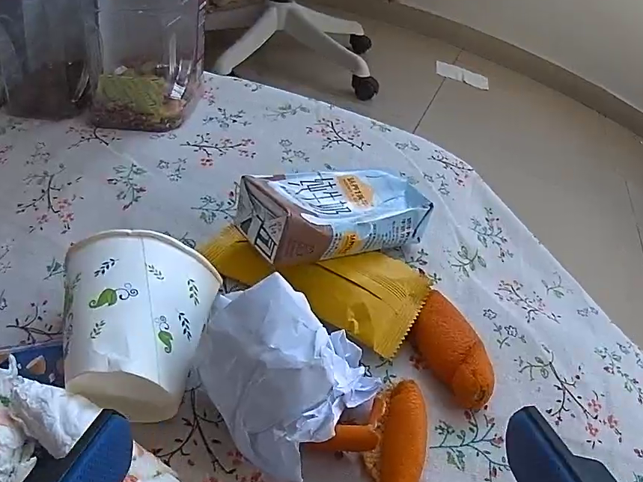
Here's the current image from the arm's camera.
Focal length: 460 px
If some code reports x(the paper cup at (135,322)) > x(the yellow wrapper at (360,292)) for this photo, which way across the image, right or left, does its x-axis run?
left
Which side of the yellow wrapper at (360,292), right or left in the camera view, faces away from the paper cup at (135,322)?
right
